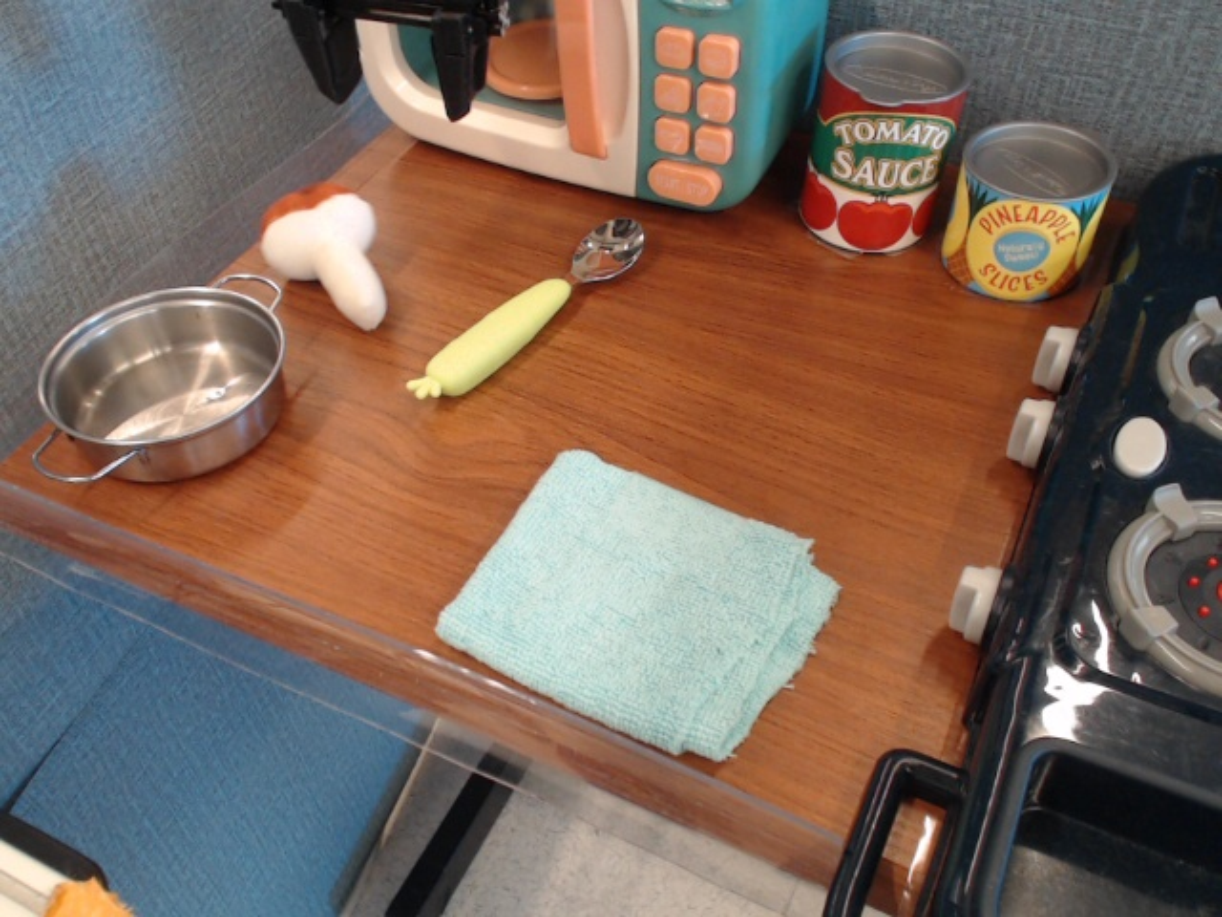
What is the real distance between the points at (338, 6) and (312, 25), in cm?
1.3
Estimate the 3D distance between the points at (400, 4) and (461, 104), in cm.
4.5
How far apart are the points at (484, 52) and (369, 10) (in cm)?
4.9
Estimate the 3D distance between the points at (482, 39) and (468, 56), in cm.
1.4
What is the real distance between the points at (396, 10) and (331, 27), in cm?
3.5
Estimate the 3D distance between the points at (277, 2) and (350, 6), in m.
0.033
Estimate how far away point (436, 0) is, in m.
0.462
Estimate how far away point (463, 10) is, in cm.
45.1
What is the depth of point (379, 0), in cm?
46.4
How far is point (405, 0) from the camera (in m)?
0.463
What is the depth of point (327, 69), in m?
0.487
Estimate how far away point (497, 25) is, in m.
0.457
